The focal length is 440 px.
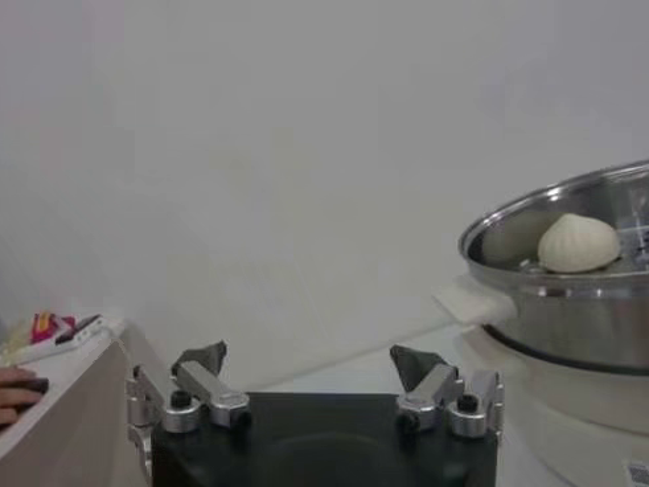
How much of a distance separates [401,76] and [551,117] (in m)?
0.24

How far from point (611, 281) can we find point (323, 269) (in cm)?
46.9

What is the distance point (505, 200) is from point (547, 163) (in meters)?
0.08

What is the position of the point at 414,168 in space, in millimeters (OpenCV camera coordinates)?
(138, -116, 687)

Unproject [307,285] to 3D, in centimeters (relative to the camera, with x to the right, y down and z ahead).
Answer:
(-3.0, 6.9, 72.4)

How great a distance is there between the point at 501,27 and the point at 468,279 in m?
0.43

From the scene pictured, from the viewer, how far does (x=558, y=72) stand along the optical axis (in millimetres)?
664

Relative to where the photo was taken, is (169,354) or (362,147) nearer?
(362,147)

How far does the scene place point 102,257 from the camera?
0.70 metres

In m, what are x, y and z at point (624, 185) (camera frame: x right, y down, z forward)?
(0.321, -0.062, 0.486)

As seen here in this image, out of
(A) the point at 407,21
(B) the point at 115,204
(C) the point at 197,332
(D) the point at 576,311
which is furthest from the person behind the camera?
(C) the point at 197,332

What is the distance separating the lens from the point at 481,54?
0.65 metres

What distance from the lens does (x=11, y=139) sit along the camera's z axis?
2.150ft

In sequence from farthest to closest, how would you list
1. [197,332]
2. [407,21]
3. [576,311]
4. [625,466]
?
[197,332] → [407,21] → [625,466] → [576,311]

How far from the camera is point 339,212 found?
2.291ft

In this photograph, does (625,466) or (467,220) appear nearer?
(625,466)

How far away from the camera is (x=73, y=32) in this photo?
621 mm

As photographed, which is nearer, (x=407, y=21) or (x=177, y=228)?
(x=407, y=21)

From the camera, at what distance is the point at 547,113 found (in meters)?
0.68

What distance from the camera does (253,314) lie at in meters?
0.73

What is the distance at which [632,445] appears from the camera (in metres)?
0.34

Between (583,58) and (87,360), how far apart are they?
0.84 meters

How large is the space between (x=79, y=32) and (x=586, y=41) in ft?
2.45
